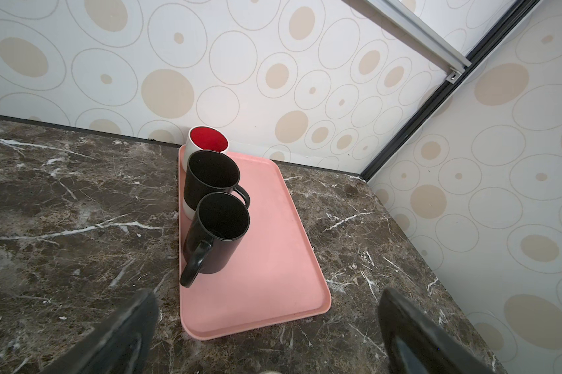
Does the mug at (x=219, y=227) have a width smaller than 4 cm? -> no
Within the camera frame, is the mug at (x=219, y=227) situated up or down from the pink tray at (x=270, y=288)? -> up
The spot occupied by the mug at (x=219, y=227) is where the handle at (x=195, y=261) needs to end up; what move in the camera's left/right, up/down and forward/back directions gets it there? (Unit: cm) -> 1.0 cm right; 1.9 cm up; 9.8 cm forward
